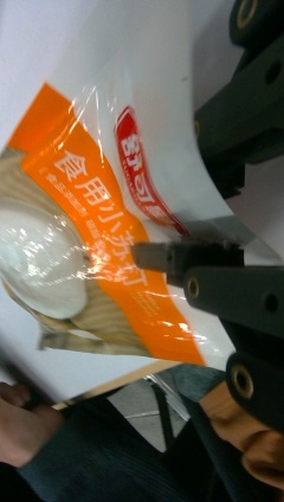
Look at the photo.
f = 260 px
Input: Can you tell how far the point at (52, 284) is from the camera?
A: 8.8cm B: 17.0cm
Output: B
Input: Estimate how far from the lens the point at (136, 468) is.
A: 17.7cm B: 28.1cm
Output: B
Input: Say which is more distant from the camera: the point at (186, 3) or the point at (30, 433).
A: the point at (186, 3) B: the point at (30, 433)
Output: B
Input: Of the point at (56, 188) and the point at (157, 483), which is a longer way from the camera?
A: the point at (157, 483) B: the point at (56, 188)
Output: A
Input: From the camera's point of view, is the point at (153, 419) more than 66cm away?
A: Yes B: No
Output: A
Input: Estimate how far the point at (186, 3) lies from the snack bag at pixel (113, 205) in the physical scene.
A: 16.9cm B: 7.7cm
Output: B
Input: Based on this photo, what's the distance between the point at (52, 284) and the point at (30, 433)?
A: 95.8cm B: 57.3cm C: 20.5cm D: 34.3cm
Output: C
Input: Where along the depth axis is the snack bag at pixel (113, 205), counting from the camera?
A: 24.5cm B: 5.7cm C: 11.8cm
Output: C
